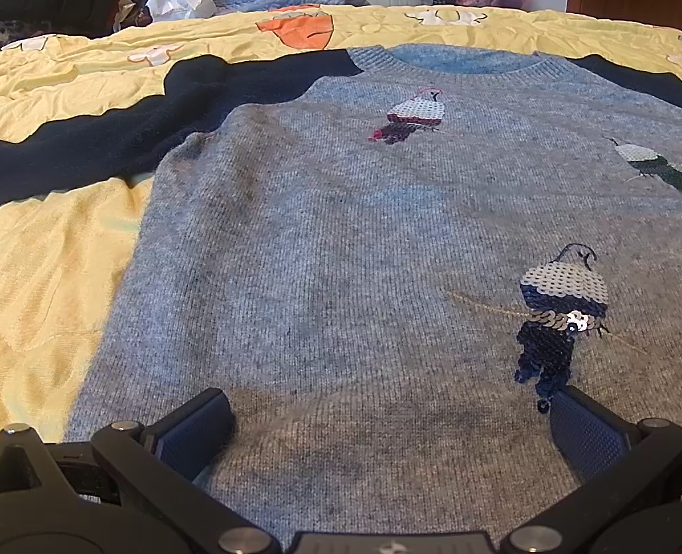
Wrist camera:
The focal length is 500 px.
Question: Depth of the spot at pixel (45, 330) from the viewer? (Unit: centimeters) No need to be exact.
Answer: 18 cm

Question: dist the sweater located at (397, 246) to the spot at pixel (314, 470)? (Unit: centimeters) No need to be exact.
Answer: 10 cm

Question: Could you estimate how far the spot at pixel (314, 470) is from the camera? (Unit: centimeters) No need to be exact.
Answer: 13 cm

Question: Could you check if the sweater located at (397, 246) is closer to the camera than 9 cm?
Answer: no

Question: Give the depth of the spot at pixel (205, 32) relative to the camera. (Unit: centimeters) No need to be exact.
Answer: 53 cm

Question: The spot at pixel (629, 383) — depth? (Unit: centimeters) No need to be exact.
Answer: 14 cm

